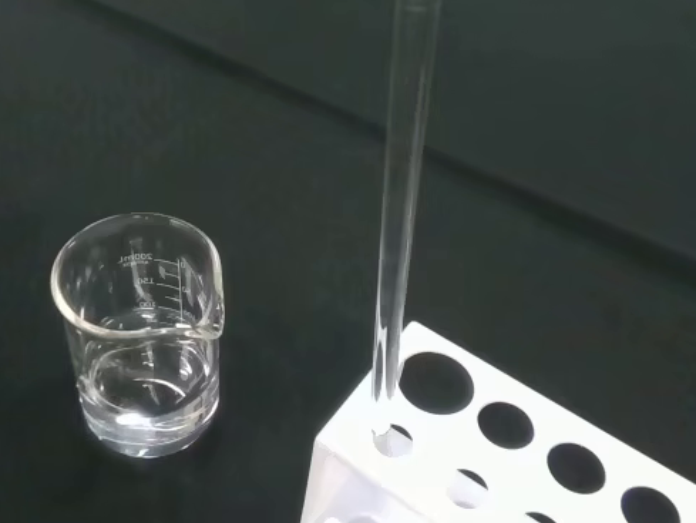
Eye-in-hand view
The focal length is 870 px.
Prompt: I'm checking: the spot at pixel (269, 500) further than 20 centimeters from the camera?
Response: Yes

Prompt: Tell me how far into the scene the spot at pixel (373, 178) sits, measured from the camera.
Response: 55.6 centimeters

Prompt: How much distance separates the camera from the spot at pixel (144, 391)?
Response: 36.7 centimeters

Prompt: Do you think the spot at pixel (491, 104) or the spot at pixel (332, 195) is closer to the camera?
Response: The spot at pixel (332, 195)

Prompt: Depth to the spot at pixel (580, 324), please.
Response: 49.1 centimeters

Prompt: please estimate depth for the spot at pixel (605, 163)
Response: 59.1 centimeters

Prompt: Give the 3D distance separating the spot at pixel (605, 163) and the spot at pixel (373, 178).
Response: 16.1 centimeters

